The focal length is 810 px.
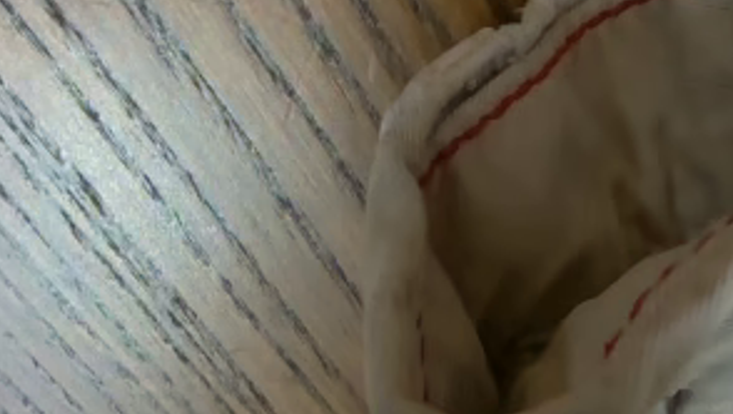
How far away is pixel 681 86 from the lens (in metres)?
0.09

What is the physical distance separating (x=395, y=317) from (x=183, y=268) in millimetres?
32

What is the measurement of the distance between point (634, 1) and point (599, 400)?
45 mm

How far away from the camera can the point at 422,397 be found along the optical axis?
0.09 metres

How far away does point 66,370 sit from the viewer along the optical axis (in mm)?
121

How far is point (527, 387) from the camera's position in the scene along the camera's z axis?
0.10 metres

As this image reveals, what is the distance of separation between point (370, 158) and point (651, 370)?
4.3 cm

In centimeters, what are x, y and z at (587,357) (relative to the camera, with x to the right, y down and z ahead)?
(2.7, 1.8, 9.7)

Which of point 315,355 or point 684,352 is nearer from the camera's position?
point 684,352

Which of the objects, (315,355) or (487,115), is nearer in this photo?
(487,115)

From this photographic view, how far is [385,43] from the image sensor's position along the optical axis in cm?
9.7

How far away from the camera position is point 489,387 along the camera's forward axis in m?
0.10

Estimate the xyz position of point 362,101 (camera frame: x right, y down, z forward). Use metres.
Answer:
(0.000, -0.013, 0.100)

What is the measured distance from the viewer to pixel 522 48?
93 mm

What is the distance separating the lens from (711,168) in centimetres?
9.6

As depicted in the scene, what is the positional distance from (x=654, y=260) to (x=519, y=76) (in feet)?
0.10

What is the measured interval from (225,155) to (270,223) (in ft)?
0.03

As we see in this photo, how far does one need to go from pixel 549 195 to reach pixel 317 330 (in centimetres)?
3.8

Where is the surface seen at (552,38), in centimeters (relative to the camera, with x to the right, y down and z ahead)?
(2.2, -2.0, 9.2)

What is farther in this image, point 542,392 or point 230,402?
point 230,402

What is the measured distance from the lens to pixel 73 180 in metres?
0.11
